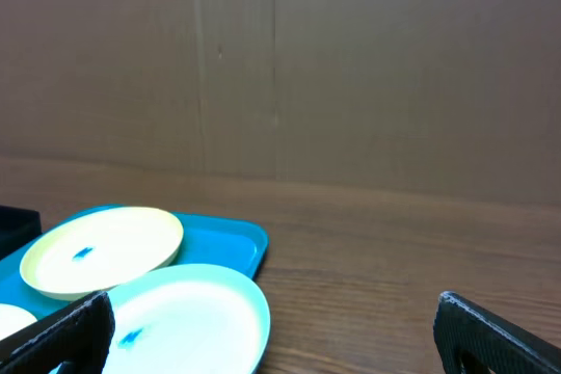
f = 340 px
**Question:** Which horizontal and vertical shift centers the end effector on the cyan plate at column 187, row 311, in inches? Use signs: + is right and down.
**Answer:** -3.4, 7.3

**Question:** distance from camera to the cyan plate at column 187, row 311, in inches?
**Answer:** 13.4

